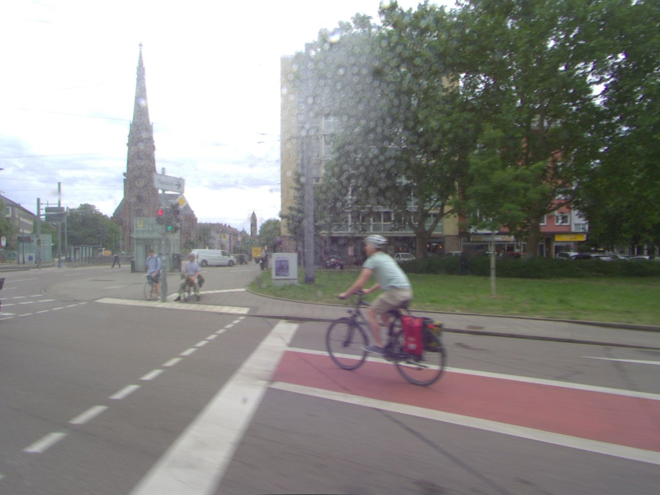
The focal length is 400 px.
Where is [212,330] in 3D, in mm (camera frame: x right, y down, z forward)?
(-2612, 1763, 8826)

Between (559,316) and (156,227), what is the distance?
29.4 m

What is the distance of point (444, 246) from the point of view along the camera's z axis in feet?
154

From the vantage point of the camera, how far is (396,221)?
3749cm

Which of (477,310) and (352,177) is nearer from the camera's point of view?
(477,310)

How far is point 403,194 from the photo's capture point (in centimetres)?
3440

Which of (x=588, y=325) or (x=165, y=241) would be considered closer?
(x=588, y=325)

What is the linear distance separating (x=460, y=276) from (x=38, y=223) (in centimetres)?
4069

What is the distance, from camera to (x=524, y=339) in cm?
814

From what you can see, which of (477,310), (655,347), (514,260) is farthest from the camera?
(514,260)

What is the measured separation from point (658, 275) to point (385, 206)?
20728mm

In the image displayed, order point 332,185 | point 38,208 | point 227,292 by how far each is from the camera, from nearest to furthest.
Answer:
point 227,292, point 332,185, point 38,208

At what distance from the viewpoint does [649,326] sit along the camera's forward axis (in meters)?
9.01

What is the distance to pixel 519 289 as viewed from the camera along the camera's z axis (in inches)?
752

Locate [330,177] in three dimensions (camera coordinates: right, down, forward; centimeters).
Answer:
(-6, -636, 3824)

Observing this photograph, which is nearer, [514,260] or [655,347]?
[655,347]

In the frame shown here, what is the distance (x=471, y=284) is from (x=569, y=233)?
33.1 meters

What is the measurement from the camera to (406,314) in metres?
4.99

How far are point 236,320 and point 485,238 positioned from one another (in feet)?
137

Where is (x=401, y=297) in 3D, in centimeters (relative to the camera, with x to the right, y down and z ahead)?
(85, 58, 493)

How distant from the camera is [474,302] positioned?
41.2 feet

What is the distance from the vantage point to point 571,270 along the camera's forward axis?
25.5 m

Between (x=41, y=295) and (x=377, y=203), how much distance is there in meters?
28.4
